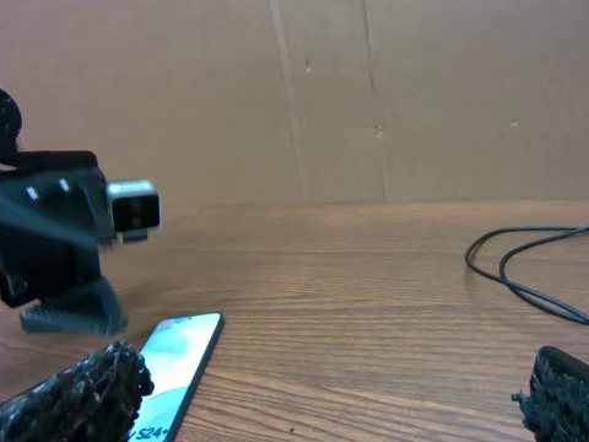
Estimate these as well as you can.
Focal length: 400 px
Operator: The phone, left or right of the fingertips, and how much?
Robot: Left: 161 millimetres.
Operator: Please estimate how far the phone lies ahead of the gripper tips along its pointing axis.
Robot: 237 millimetres.
